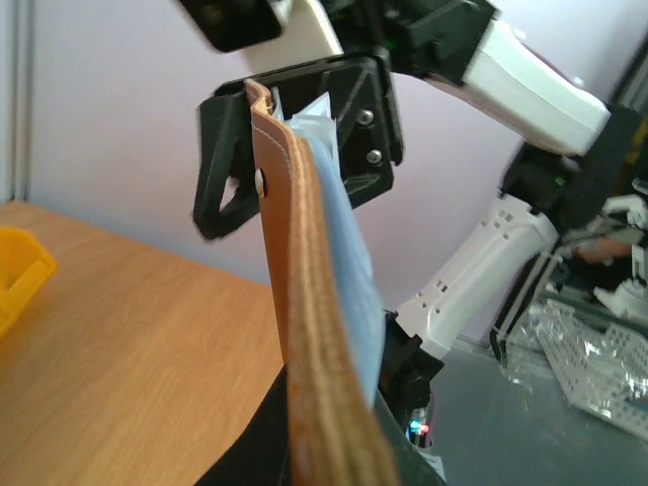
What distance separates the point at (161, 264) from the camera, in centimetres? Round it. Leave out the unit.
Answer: 72
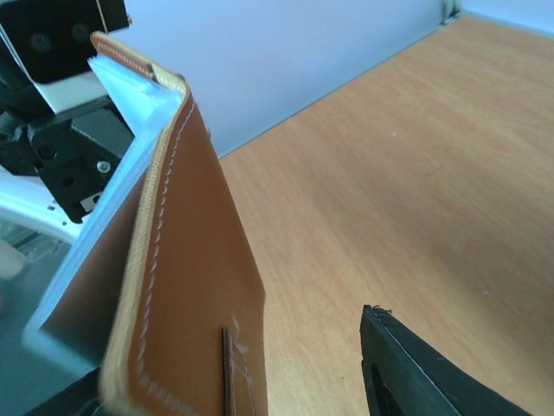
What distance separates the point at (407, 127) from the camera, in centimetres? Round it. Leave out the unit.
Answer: 56
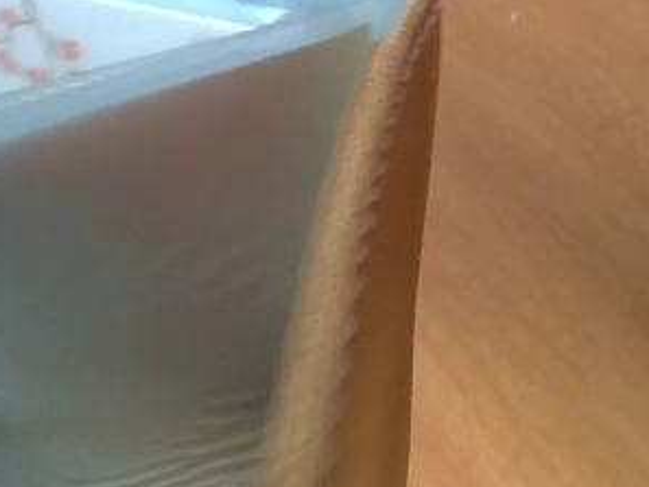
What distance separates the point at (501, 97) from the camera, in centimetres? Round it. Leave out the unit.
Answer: 53
